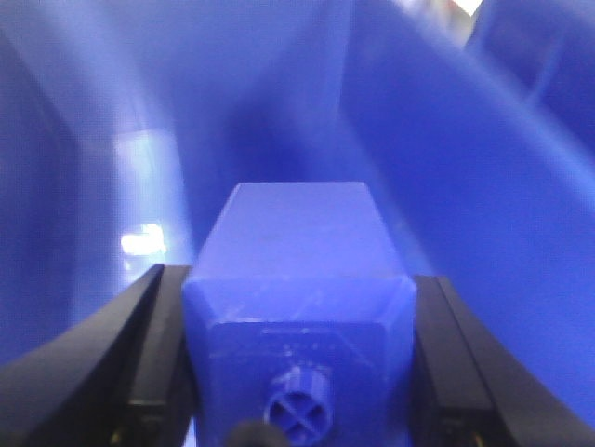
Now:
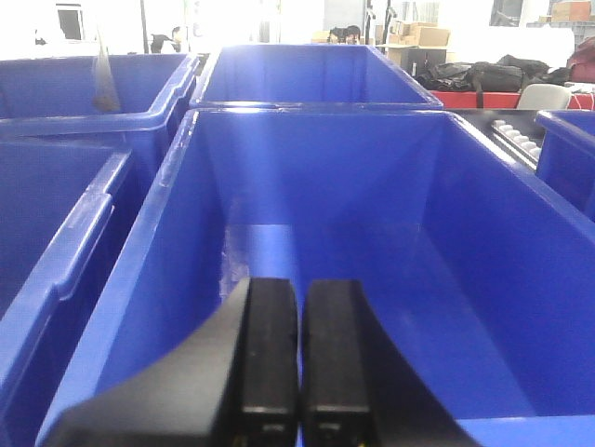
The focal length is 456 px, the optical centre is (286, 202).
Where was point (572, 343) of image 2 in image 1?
[539, 313]
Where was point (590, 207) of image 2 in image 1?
[547, 74]
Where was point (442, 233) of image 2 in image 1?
[365, 126]
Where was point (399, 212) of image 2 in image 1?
[309, 98]
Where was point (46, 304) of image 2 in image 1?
out of view
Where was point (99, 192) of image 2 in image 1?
out of view
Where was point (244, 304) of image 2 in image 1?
on the gripper
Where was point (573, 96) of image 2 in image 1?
out of view
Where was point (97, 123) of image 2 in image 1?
out of view
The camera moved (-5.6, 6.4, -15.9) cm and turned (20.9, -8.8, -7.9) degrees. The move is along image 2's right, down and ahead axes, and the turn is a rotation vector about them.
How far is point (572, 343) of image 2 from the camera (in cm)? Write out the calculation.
Match in image 1: (539, 313)
Lens distortion: small
Without the rotation = (539, 313) rotated by (-20.9, 8.8, 7.9) degrees = (672, 600)
Parallax in y = 600 - 343 = 257 px
Pixels from centre = 600 - 202 = 398 px
Depth = (focal length · move down - pixels from centre · move ahead) / parallax = (456 · 6.4 - 398 · (-15.9)) / 257 = (2918.4 - (-6328.2)) / 257 = 9246.6 / 257 = 36.0 cm
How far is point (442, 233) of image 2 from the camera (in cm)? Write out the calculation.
Match in image 1: (365, 126)
Lens distortion: small
Without the rotation = (365, 126) rotated by (-20.9, 8.8, 7.9) degrees = (440, 312)
Parallax in y = 312 - 233 = 79 px
Pixels from centre = 312 - 202 = 110 px
Depth = (focal length · move down - pixels from centre · move ahead) / parallax = (456 · 6.4 - 110 · (-15.9)) / 79 = (2918.4 - (-1749)) / 79 = 4667.4 / 79 = 59.1 cm
